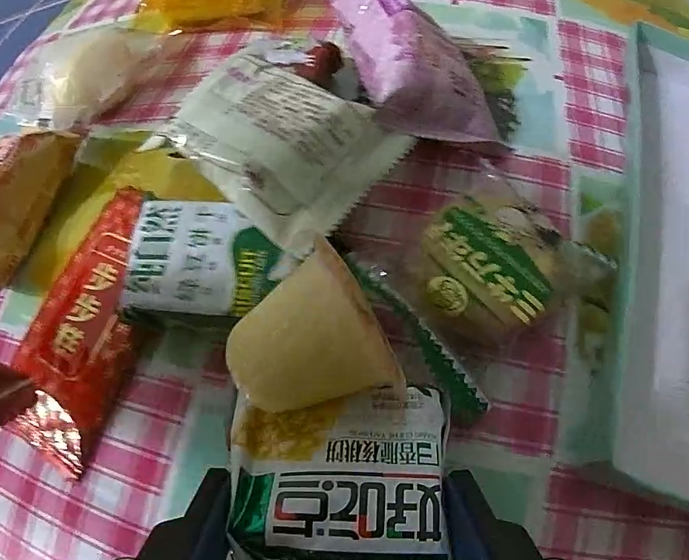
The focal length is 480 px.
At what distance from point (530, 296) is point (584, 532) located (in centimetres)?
7.8

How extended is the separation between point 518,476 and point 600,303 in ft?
0.23

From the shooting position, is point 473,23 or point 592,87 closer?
point 592,87

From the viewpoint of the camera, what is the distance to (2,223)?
0.18m

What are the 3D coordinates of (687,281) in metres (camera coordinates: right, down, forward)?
(0.135, -0.005, 0.153)

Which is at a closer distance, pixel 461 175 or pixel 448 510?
pixel 448 510

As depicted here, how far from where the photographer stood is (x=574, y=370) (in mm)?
147

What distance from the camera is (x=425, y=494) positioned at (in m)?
0.10

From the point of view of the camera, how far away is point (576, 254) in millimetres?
153

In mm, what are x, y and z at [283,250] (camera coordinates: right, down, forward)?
(-19, -9, 146)

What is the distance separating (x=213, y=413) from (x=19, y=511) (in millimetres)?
95

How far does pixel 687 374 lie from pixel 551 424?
5.9cm

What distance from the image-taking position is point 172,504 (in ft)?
0.45

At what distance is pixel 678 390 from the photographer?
0.14 m

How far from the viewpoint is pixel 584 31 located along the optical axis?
230mm

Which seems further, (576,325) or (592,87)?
(592,87)

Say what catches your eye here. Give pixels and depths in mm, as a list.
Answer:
- white packet (270, 141): 149 mm
- round green-label pastry (488, 273): 143 mm
- pink packet (411, 64): 160 mm
- red packet (84, 327): 163 mm
- checked tablecloth (596, 544): 118 mm
- green-and-white snack packet (341, 490): 103 mm

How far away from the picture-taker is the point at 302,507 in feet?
0.33
